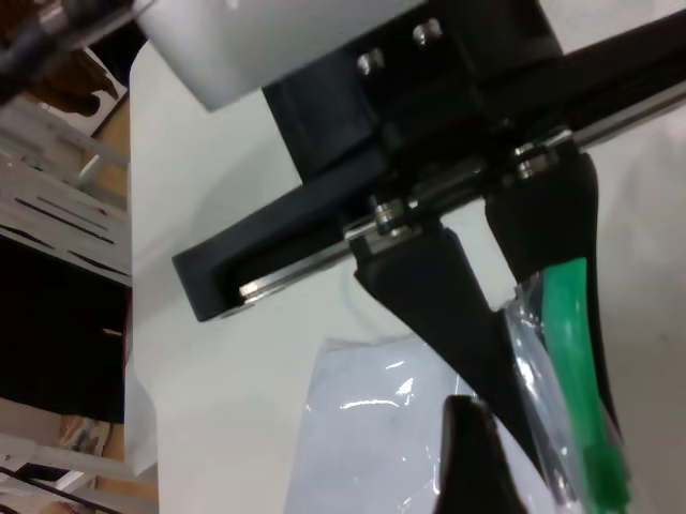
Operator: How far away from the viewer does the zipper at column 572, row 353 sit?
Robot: 0.134 meters
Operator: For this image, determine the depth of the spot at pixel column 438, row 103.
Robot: 0.136 meters
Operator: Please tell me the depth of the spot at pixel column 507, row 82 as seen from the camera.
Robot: 0.141 meters
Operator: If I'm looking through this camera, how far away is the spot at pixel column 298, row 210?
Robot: 0.152 meters
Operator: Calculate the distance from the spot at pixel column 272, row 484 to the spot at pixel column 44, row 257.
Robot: 0.727 meters
